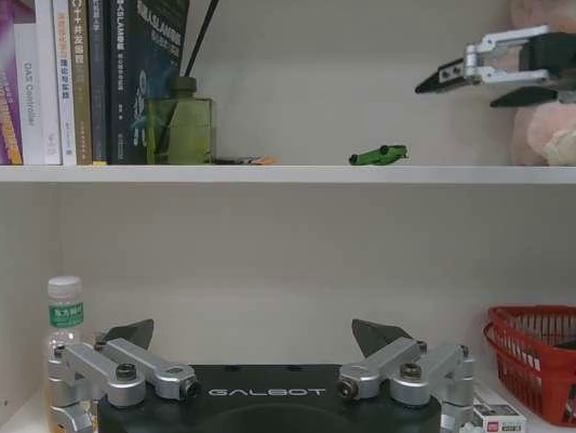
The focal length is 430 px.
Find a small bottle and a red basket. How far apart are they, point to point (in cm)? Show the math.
Small bottle: at (181, 126), depth ~ 57.7 cm
Red basket: at (538, 370), depth ~ 57.2 cm
Gap in the image plane ~ 58.8 cm
Depth gap = 57.7 - 57.2 = 0.5 cm
Straight-line distance = sqrt(gap in the image plane**2 + depth gap**2) = sqrt(58.8**2 + 0.5**2) = 58.8 cm
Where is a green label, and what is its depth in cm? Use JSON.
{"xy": [65, 316], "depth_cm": 53.1}
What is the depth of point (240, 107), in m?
0.693
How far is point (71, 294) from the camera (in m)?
0.532
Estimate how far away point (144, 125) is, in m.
0.565
